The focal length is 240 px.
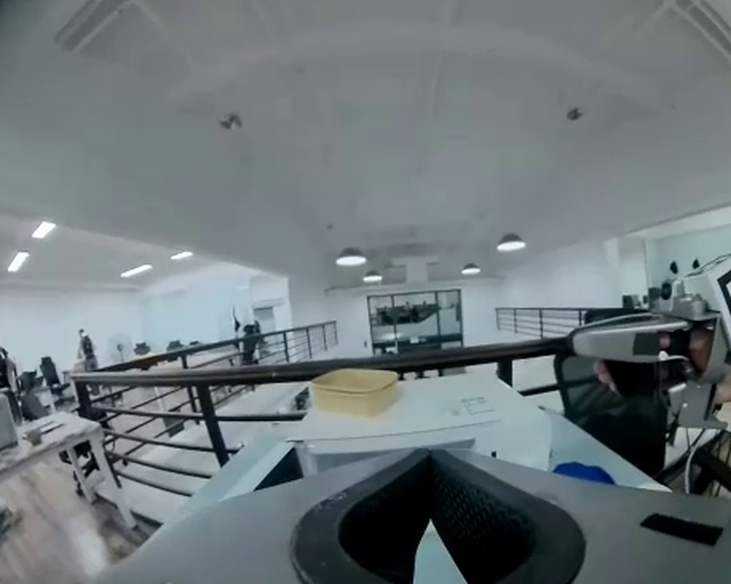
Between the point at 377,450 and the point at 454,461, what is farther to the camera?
the point at 377,450

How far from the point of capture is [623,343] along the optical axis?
0.12 metres

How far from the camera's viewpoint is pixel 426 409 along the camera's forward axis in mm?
397

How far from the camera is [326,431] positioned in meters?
0.36

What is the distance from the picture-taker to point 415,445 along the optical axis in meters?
0.32

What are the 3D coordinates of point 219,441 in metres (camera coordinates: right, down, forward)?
(-0.796, 0.727, 1.064)

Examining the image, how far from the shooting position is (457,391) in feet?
1.50

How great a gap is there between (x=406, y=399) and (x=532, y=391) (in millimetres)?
791

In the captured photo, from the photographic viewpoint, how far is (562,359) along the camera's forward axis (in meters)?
0.69

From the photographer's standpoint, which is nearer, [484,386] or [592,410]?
[484,386]

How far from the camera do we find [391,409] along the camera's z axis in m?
0.42

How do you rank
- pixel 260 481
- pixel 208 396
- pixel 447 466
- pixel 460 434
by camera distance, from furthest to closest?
1. pixel 208 396
2. pixel 460 434
3. pixel 260 481
4. pixel 447 466

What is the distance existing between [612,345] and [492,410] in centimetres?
27.0

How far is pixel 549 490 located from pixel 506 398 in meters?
0.43

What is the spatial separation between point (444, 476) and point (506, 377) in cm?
102.5

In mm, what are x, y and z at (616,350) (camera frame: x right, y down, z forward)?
(203, 41, 127)

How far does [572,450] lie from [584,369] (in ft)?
1.17

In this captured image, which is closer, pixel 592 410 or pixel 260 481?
pixel 260 481

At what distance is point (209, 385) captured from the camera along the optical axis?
1.04 meters

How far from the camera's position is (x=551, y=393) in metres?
0.82

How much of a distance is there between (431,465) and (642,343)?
0.632 feet

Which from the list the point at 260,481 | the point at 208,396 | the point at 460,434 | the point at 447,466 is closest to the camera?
the point at 447,466

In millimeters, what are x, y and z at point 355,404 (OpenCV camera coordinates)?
(-24, 198, 404)
